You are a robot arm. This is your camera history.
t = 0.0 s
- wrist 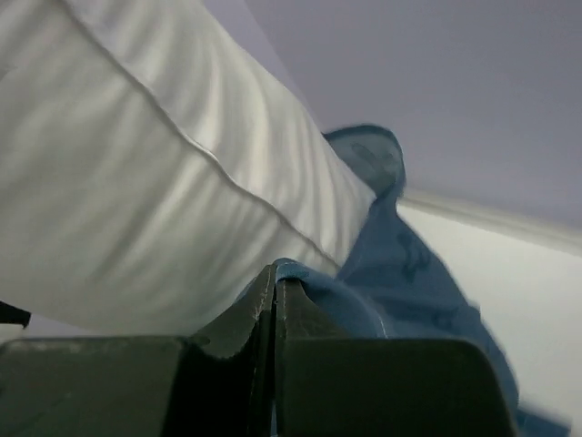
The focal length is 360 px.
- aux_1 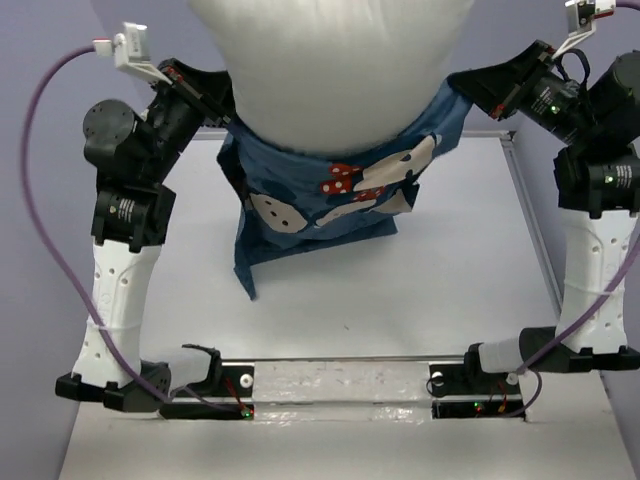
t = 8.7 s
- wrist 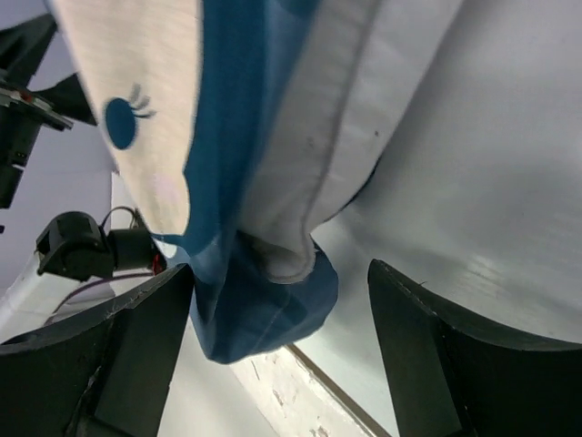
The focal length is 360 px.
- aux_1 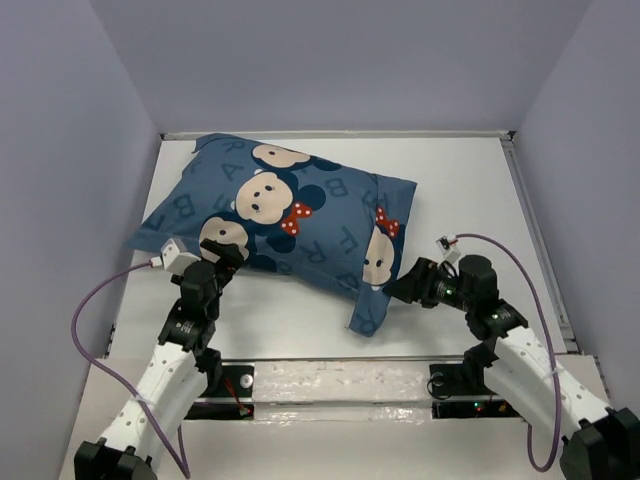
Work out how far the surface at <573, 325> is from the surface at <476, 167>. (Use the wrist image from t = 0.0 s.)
30.7 cm.

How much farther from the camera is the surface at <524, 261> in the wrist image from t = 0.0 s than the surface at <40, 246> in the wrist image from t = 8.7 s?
21.1 cm.

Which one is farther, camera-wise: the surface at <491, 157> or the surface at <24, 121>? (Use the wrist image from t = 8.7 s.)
The surface at <24, 121>.

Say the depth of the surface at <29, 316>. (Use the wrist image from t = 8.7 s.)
49.0 cm.

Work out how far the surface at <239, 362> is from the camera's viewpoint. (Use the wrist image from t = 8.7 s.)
36.4 cm.

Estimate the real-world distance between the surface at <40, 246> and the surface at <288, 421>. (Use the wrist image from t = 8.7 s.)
40.8 cm.

